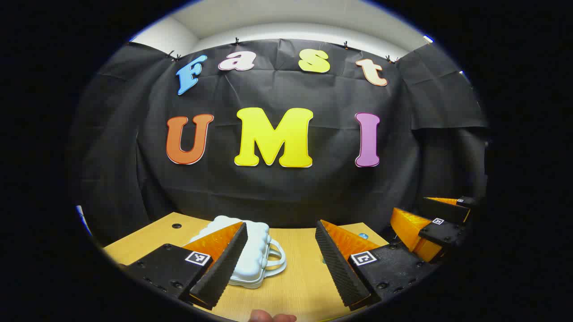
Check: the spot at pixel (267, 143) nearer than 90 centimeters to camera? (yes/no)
Yes.

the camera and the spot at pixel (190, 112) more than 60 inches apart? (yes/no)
No.

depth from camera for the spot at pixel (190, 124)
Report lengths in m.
~0.65 meters.

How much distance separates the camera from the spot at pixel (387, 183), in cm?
~71 centimeters.

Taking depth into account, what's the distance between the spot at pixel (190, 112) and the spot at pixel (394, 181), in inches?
~52 inches.

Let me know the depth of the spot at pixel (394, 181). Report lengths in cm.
~71 centimeters.

